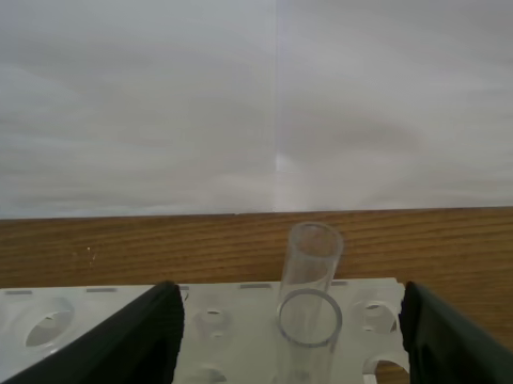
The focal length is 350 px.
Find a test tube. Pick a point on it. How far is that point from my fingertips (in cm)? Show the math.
Where the fingertips would meet: at (291, 302), depth ≈ 9.9 cm
Test tube: at (311, 352), depth ≈ 12.5 cm
Forward = object depth - fingertip depth = 12.5 - 9.9 = 2.6 cm
Right of the fingertips ≈ 0.7 cm
Down from the fingertips ≈ 2.6 cm
Total distance = sqrt(forward^2 + right^2 + down^2) = sqrt(2.6^2 + 0.7^2 + 2.6^2) = 3.7 cm
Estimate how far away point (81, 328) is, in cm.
13.4
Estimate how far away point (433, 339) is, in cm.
7.5
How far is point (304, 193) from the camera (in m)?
0.314
